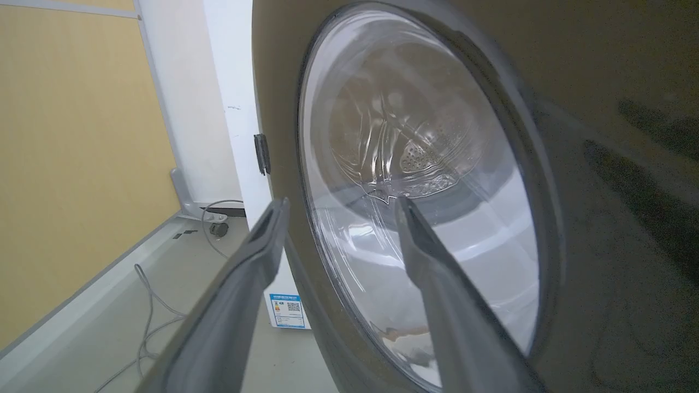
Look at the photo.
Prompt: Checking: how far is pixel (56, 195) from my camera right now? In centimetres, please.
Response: That's 62.8 cm.

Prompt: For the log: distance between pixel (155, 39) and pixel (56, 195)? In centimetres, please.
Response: About 54.9 cm apart.

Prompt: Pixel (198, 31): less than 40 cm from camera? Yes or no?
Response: No

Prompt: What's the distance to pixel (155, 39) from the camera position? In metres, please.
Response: 0.828 m or so.

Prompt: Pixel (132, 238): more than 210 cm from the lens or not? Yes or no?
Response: No

